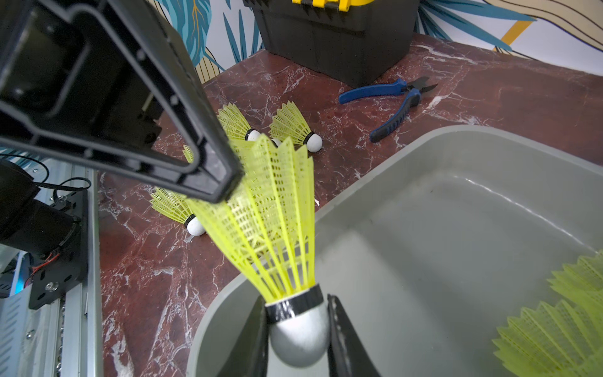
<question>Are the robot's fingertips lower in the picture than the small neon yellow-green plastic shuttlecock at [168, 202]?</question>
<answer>Yes.</answer>
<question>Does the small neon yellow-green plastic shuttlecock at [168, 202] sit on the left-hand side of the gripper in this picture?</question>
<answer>Yes.</answer>
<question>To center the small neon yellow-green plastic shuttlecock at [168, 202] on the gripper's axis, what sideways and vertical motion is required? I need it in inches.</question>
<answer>Left: 6.9 inches, down: 2.3 inches.</answer>
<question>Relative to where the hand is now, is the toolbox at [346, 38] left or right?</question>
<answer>Right.</answer>
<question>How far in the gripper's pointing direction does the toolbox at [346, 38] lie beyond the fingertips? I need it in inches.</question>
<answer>Approx. 13.2 inches.</answer>
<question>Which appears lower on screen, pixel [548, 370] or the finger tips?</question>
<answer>Pixel [548, 370].</answer>
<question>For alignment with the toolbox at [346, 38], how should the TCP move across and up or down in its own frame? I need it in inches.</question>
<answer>Right: 3.0 inches, up: 5.2 inches.</answer>
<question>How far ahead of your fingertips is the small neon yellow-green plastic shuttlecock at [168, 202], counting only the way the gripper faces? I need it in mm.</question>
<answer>Approx. 182 millimetres.</answer>
